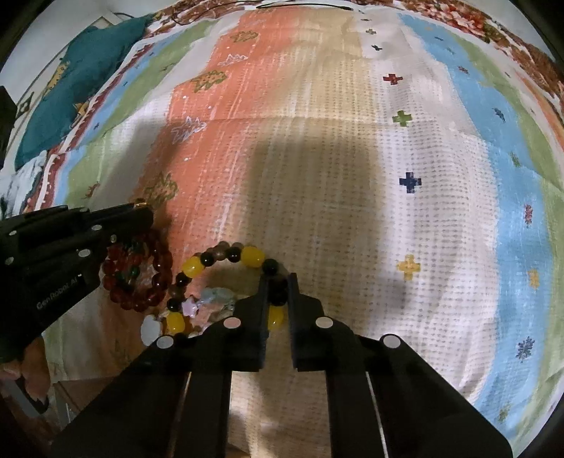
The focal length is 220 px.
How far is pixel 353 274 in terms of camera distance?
0.118 metres

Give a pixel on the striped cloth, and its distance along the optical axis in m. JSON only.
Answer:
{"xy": [317, 159], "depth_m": 0.143}

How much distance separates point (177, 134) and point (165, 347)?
190 mm

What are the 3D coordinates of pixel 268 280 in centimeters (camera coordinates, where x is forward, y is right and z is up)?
(11.5, -0.7, -2.7)

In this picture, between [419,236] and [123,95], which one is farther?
[123,95]

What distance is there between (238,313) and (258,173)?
0.319ft

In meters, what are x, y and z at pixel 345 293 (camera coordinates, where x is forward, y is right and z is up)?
(0.116, 0.036, -0.035)

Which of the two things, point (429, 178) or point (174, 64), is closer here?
point (429, 178)

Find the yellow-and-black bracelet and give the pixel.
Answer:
(226, 259)

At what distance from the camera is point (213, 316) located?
123 millimetres

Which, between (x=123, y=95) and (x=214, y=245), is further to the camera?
(x=123, y=95)

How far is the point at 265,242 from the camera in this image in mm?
132

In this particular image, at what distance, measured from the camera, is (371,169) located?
0.439ft

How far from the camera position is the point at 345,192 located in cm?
13.3

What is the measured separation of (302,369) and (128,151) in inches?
10.24

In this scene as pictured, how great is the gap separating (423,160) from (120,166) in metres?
0.289

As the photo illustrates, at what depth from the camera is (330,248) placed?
0.409ft

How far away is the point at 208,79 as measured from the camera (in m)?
0.184

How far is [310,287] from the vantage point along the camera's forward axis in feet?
0.394
